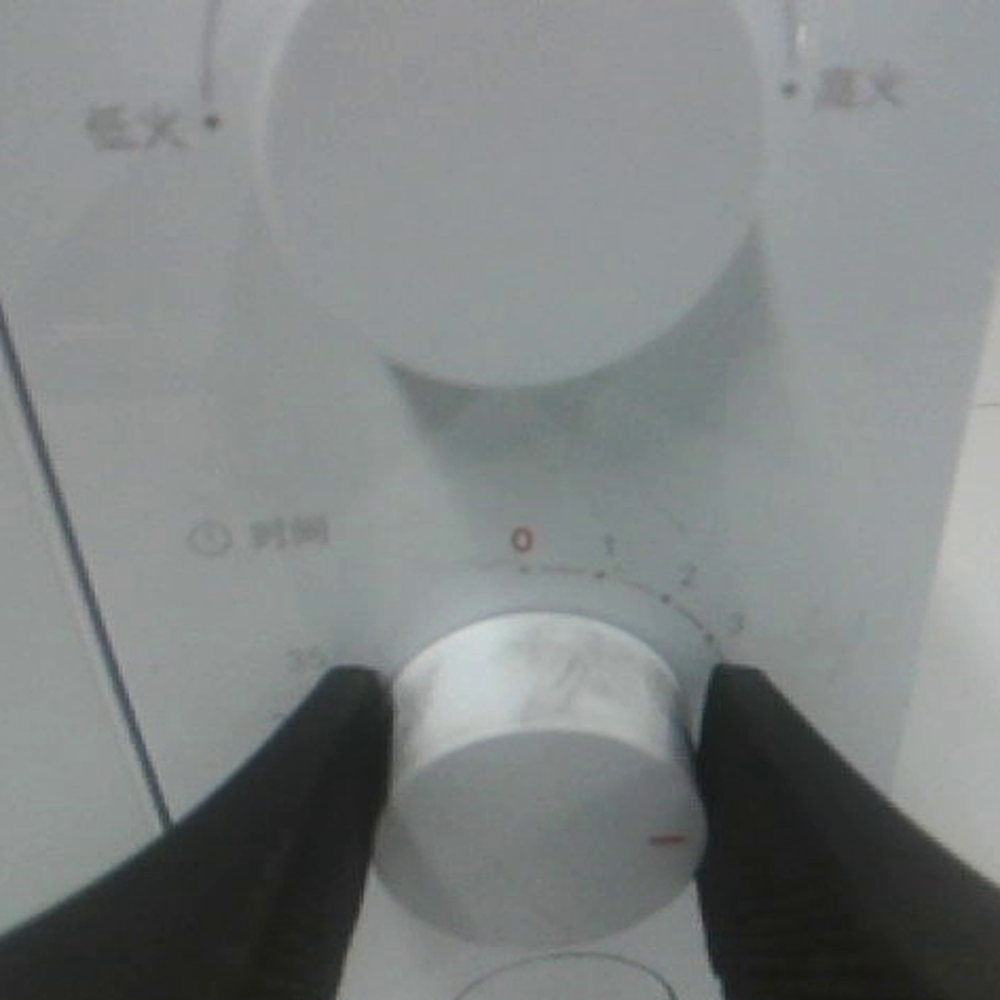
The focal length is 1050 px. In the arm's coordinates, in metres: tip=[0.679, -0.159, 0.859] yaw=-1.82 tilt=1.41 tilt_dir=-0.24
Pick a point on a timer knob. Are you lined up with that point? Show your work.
Timer knob: pixel (531, 815)
Where the gripper would land, going straight down: (540, 743)
Error right in the picture ≈ -0.001 m
Error up in the picture ≈ -0.014 m
Picture right, in the arm's axes = (cos(yaw), sin(yaw)) = (cos(-1.82), sin(-1.82)) = (-0.247, -0.969)
Picture up, in the arm's axes = (-sin(yaw), cos(yaw)) = (0.969, -0.247)
Move = error right · picture right + error up · picture up = -0.001 · (-0.247, -0.969) + (-0.014) · (0.969, -0.247) = (-0.013, 0.004) m
New position = tip + move = (0.679, -0.159) + (-0.013, 0.004) = (0.666, -0.155) m
Distance to move = √((-0.013)² + 0.004²) = 0.014 m
Lined up (within 0.02 m)? 0.014 < 0.02, so yes
